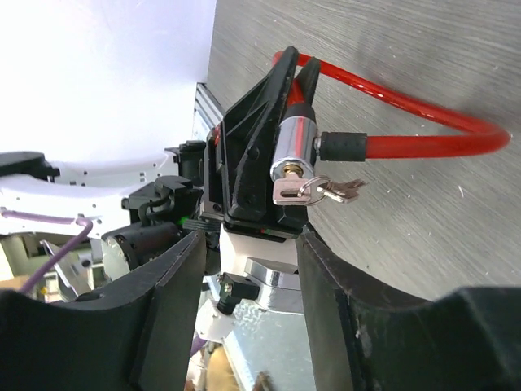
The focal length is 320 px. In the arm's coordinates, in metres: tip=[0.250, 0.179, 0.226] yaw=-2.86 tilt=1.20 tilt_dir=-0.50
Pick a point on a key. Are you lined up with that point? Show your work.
Key: at (344, 193)
Going straight down, the gripper lands at: (494, 200)
Error right in the image ≈ 0.004 m
Error up in the image ≈ 0.018 m
Image right, in the arm's axes = (cos(yaw), sin(yaw)) = (cos(-2.86), sin(-2.86)) = (-0.961, -0.278)
Image up, in the arm's axes = (-sin(yaw), cos(yaw)) = (0.278, -0.961)
Move = error right × image right + error up × image up = 0.004 × (-0.961, -0.278) + 0.018 × (0.278, -0.961) = (0.001, -0.018) m
Goal = tip + move = (0.250, 0.179) + (0.001, -0.018) = (0.251, 0.161) m
Distance to move = √(0.001² + (-0.018)²) = 0.018 m
Lined up (within 0.02 m)? 0.018 < 0.02, so yes
